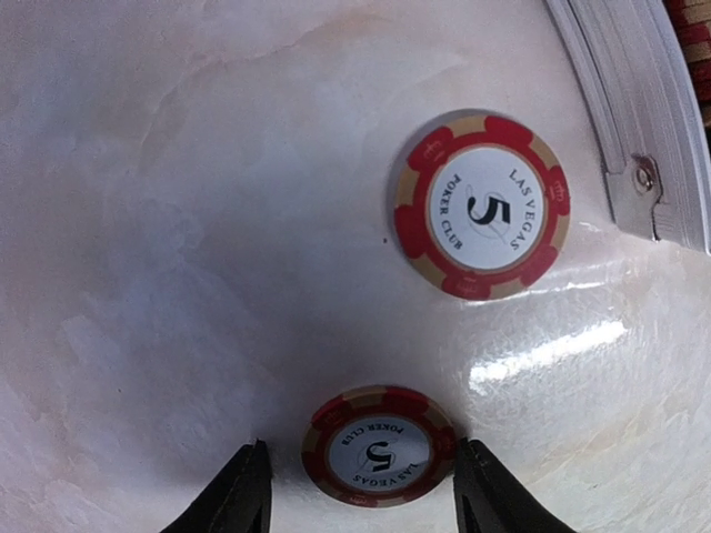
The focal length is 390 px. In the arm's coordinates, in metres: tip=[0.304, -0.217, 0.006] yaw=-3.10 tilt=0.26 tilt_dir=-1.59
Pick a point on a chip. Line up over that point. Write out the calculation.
Chip: pixel (379, 449)
Where the gripper would land: (361, 461)
Offset right in the image ≈ 0.004 m
Offset up in the image ≈ 0.006 m
Image right, in the arm's axes = (cos(yaw), sin(yaw)) = (cos(-3.10), sin(-3.10)) = (-0.999, -0.042)
Image up, in the arm's axes = (-sin(yaw), cos(yaw)) = (0.042, -0.999)
Move = offset right * image right + offset up * image up = 0.004 * (-0.999, -0.042) + 0.006 * (0.042, -0.999) = (-0.004, -0.006) m
Target = tip + move = (0.304, -0.217) + (-0.004, -0.006) = (0.300, -0.223) m
Length of the move = sqrt((-0.004)^2 + (-0.006)^2) = 0.007 m
Lined up before the move (within 0.02 m)? 0.007 < 0.02, so yes
